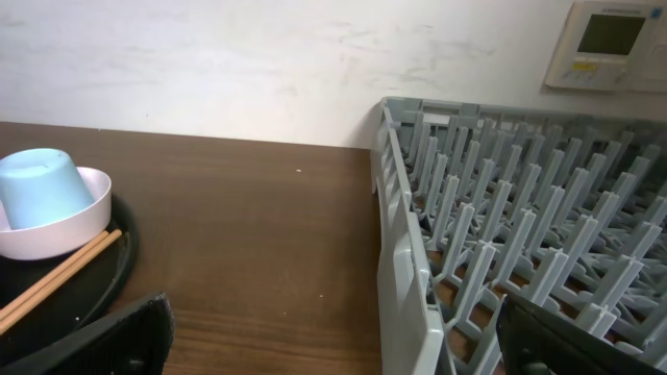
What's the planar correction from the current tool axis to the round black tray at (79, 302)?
8.7 in left, then 5.7 in down
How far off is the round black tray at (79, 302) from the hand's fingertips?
approx. 12.0 in
